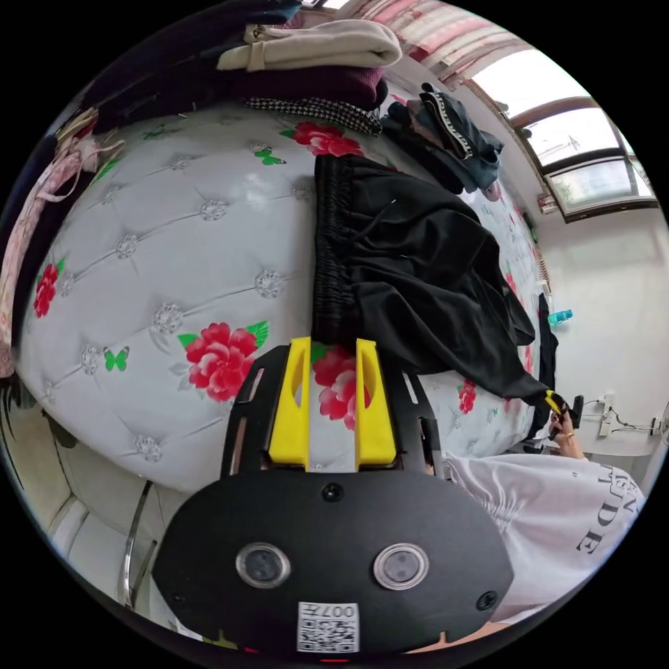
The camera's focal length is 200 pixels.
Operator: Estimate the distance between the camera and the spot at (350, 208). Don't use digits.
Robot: twenty-eight centimetres
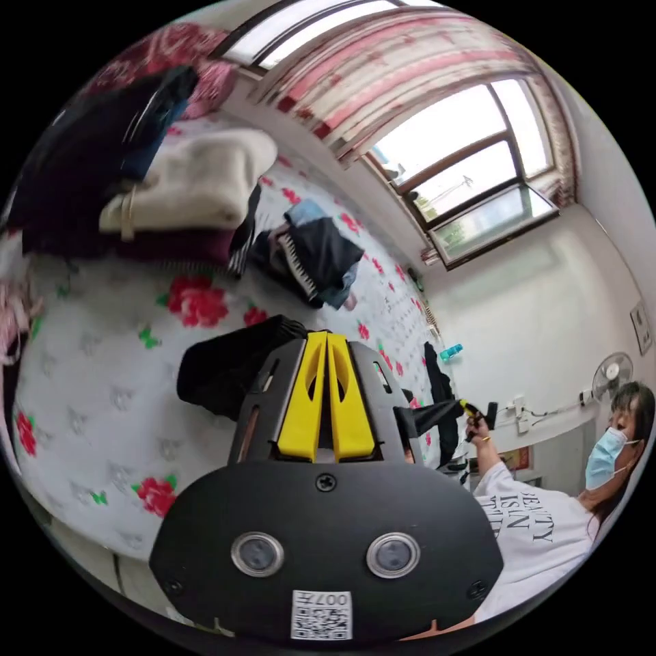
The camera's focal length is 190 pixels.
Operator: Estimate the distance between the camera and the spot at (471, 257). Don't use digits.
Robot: one hundred seventy-one centimetres
